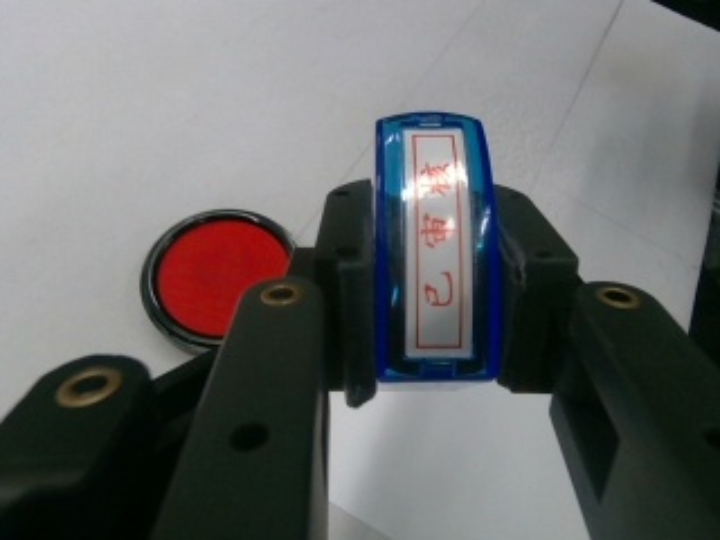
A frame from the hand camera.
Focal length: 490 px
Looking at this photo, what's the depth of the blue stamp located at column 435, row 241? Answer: 8.9 centimeters
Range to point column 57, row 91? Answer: 26.4 centimeters
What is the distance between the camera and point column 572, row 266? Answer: 7.8 centimeters
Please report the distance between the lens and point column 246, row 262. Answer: 21.8 centimeters
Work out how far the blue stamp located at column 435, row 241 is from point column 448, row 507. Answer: 14.4 centimeters
